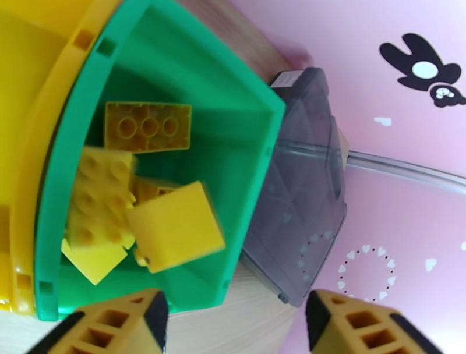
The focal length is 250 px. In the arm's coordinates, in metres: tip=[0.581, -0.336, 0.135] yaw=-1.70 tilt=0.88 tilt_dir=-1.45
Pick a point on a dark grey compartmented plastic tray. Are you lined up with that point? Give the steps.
Dark grey compartmented plastic tray: pixel (303, 192)
Where the gripper would land if lowered vertically: (182, 266)
Offset right in the image: about 0.166 m
Offset up in the image: about -0.008 m, ignoring height (the point only appears above the landing spot because of the viewpoint)
Image right, in the arm's axes = (cos(yaw), sin(yaw)) = (cos(-1.70), sin(-1.70)) = (-0.129, -0.992)
Image up, in the arm's axes = (-sin(yaw), cos(yaw)) = (0.992, -0.129)
Move = offset right * image right + offset up * image up = 0.166 * (-0.129, -0.992) + (-0.008) * (0.992, -0.129) = (-0.029, -0.164) m
New position = tip + move = (0.581, -0.336) + (-0.029, -0.164) = (0.552, -0.500) m
Distance to move = sqrt((-0.029)^2 + (-0.164)^2) = 0.167 m
Lined up (within 0.02 m)? 0.167 >= 0.02, so no
